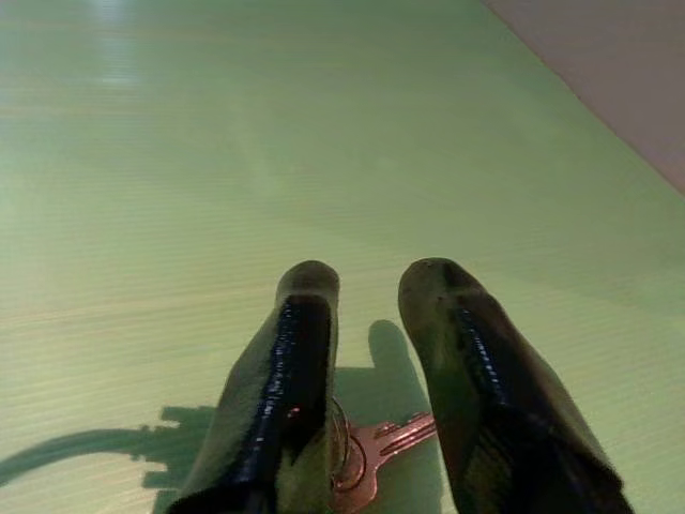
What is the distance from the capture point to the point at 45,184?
16.2 centimetres

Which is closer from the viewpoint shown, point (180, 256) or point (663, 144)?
point (180, 256)

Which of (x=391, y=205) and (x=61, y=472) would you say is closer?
(x=61, y=472)

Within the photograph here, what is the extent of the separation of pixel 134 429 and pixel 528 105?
29.2 cm

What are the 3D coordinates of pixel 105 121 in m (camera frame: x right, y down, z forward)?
(-0.104, -0.059, 0.191)

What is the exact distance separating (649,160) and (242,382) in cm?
31.1

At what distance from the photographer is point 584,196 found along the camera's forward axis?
0.766 feet

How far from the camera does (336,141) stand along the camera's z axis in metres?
0.22

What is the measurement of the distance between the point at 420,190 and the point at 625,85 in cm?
21.4

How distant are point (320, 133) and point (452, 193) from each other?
7.2 cm

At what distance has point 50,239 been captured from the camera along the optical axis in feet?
0.48

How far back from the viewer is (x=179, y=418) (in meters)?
0.12

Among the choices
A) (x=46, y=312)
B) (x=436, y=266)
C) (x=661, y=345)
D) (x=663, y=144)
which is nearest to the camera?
(x=436, y=266)

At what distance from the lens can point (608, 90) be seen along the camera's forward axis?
0.32m

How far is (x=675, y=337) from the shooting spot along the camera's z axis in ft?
0.58

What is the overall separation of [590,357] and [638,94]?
232mm

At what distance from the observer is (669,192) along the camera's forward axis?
0.836 ft

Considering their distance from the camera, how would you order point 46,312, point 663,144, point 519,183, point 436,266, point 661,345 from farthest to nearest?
point 663,144
point 519,183
point 661,345
point 46,312
point 436,266

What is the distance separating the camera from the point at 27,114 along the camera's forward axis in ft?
0.60

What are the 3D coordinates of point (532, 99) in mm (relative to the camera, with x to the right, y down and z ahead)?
(134, -107, 296)

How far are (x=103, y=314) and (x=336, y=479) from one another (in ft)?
0.28

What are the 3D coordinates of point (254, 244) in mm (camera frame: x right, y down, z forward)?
(-32, -3, 164)

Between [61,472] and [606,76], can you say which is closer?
[61,472]
